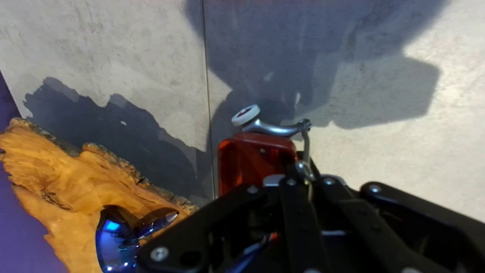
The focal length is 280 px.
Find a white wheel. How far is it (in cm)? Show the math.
Pixel: (250, 112)
Edge pixels: (232, 123), (258, 107)
Span in the image = √((258 − 232)² + (123 − 107)²) = 31 px
True span ≈ 1.9 cm
Distance = focal length × true span ÷ span in the image = 280 × 1.9 ÷ 31 = 17.2 cm
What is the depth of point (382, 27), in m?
0.146
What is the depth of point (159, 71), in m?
0.207
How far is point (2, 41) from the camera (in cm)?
24.8
